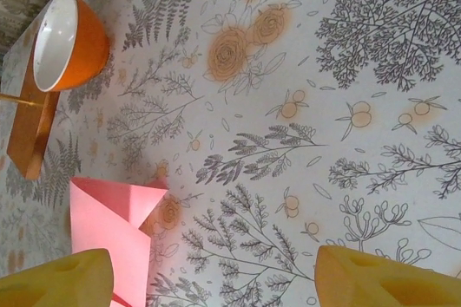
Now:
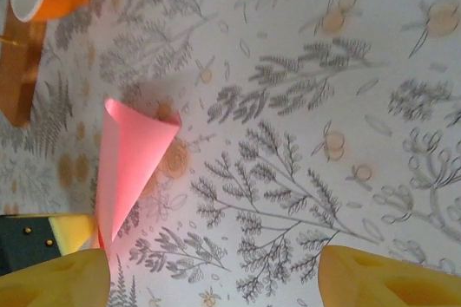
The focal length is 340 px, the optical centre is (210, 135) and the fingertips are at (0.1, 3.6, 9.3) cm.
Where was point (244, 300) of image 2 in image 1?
out of view
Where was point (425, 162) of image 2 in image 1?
[355, 221]
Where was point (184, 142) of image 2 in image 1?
[177, 199]
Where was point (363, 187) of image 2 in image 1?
[313, 240]
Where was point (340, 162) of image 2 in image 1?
[296, 219]
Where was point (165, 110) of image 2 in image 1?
[162, 171]
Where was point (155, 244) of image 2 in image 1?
[151, 288]
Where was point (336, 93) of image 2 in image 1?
[292, 165]
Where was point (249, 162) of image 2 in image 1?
[229, 217]
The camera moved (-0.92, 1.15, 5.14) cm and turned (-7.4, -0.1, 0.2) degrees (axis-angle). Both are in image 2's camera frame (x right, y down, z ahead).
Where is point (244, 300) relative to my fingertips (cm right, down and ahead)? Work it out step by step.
Match in image 1: out of view, so can't triangulate
Depth ≈ 20.1 cm
Right of the camera = (x - centre x) * depth / focal length = (244 - 210) * 20.1 / 340 = 2.0 cm
Down from the camera = (y - centre y) * depth / focal length = (300 - 135) * 20.1 / 340 = 9.8 cm
From the fingertips = (right, down, depth) - fingertips = (2.0, 9.8, 20.1) - (0.1, 3.6, 9.3) = (1.9, 6.2, 10.8) cm
Between the fingers? no
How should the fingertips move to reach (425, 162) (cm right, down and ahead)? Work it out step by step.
Match in image 1: (355, 221)
Lens distortion: small
Corrected for the turn = (355, 221) rotated by (7.4, 0.1, -0.2) degrees = (352, 175)
Shift in x = 352 - 425 = -73 px
Pixels from centre = 352 - 210 = 142 px
Depth = (focal length * move right - pixels from centre * move ahead) / shift = (340 * (-0.92) - 142 * 5.14) / (-73) = (-312.8 - 729.88) / (-73) = -1042.68 / (-73) = 14.3 cm
Right of the camera = (x - centre x) * depth / focal length = (425 - 210) * 14.3 / 340 = 9.0 cm
Down from the camera = (y - centre y) * depth / focal length = (162 - 135) * 14.3 / 340 = 1.1 cm
From the fingertips = (right, down, depth) - fingertips = (9.0, 1.1, 14.3) - (0.1, 3.6, 9.3) = (8.9, -2.5, 5.0) cm
Between the fingers? no
